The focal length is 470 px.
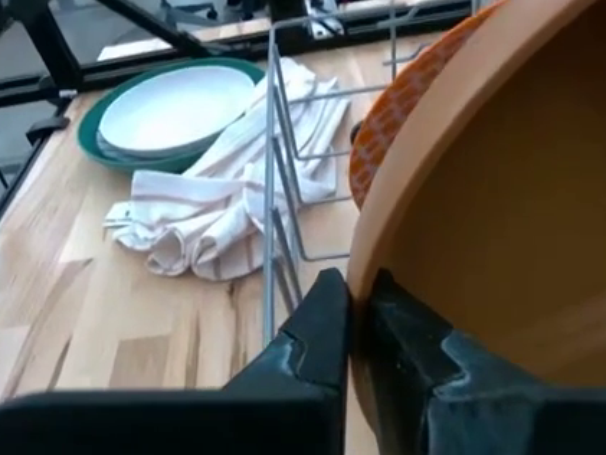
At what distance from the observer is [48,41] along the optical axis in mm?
702

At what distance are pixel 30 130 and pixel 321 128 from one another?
0.444 meters

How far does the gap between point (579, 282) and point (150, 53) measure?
2.591 feet

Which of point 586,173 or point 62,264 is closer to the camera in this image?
point 586,173

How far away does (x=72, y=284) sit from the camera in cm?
44.0

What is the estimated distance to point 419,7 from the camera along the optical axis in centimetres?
73.4

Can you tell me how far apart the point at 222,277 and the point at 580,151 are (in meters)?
0.334

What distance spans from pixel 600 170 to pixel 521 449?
9.8 cm

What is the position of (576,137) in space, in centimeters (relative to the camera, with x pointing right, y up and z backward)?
(6.4, 2.1, -10.8)

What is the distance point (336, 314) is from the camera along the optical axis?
0.080 metres

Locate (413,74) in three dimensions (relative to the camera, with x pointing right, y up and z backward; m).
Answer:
(0.050, 0.070, -0.210)

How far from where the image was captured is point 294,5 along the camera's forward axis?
0.682 meters

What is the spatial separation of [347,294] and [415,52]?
0.668 meters

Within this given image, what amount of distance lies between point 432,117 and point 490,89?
1.2 cm

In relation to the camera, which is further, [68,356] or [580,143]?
[68,356]

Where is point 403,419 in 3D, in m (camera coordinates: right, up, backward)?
(0.015, -0.029, -0.070)

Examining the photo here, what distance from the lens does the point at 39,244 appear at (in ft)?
1.605

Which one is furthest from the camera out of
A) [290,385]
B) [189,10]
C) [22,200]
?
[189,10]

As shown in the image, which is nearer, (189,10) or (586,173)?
(586,173)

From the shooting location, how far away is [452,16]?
0.714 metres

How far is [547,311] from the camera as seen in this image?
12.9cm

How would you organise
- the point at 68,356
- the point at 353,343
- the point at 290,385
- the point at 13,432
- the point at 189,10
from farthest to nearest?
the point at 189,10, the point at 68,356, the point at 353,343, the point at 290,385, the point at 13,432

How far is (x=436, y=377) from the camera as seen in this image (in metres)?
0.060
